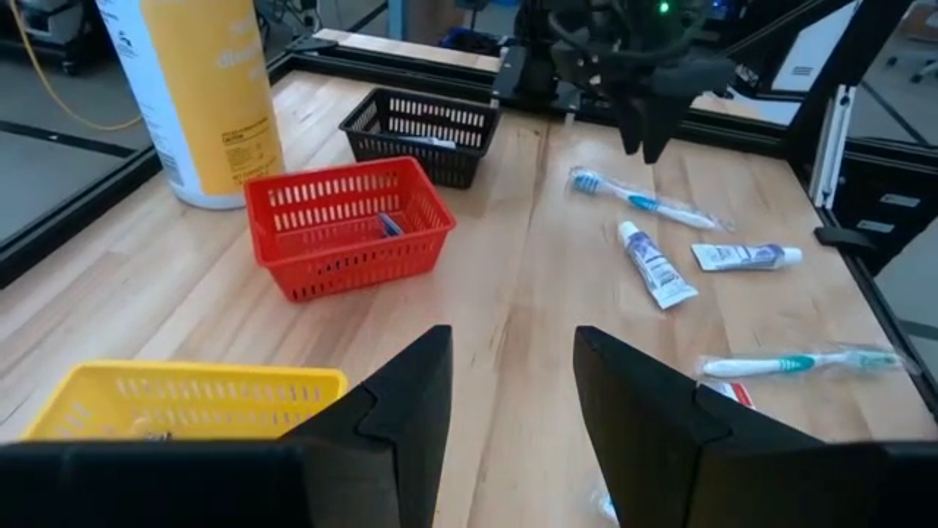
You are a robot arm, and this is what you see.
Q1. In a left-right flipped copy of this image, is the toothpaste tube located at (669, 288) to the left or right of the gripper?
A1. left

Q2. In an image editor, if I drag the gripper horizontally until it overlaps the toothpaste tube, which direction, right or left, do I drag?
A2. right

